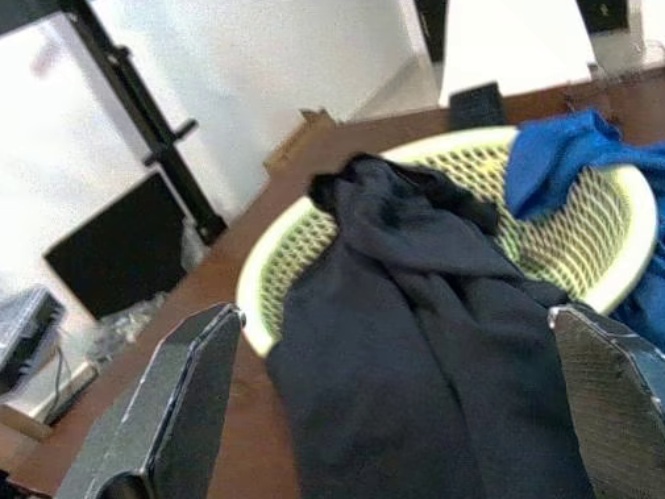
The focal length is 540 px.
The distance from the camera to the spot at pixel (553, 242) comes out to 16 in.
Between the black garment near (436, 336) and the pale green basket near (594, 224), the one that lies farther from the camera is the pale green basket.
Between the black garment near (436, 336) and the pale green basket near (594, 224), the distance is 6 in.
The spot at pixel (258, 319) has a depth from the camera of 15 in.
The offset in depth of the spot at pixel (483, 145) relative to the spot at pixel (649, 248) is 7 in.
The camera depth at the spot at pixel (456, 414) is 10 in.
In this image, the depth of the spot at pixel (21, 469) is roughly 19 in.
